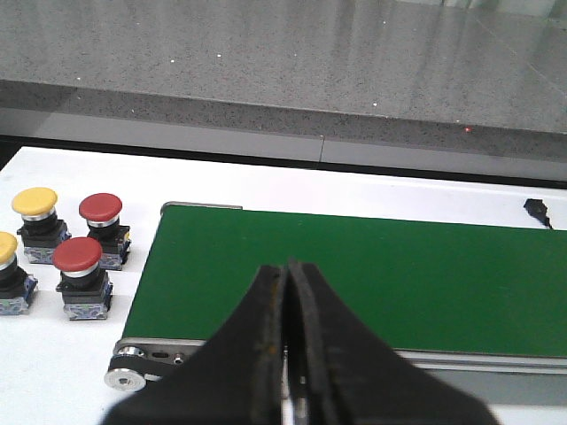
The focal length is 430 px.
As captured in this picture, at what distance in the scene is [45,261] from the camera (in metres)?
0.440

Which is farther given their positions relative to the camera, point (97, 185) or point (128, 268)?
point (97, 185)

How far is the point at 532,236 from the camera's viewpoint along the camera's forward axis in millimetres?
444

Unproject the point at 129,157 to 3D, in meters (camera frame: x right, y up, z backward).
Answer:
(-0.215, 0.050, -0.606)

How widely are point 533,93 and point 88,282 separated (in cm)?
67.4

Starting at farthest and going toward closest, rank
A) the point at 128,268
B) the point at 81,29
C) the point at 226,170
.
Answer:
the point at 81,29, the point at 226,170, the point at 128,268

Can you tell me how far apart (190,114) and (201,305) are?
30.9cm

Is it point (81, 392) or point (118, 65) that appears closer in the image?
point (81, 392)

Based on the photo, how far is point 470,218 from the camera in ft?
1.870

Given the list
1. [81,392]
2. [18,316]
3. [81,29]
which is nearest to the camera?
[81,392]

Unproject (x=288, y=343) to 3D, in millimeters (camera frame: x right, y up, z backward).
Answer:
(1, -39, -114)

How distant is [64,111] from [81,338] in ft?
1.068

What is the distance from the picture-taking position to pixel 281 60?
69.0 cm

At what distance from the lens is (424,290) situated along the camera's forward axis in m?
0.374

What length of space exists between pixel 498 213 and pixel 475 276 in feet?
0.745

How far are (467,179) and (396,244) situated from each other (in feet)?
0.943

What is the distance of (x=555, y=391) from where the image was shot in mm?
368

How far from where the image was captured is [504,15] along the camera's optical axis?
42.32 inches

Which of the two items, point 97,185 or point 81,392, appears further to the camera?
point 97,185

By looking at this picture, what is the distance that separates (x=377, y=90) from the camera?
0.632 meters

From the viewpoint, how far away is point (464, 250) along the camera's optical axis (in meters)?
0.419

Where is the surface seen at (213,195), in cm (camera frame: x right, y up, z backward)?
(-9.0, -0.3, -55.8)

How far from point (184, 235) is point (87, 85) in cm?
28.4
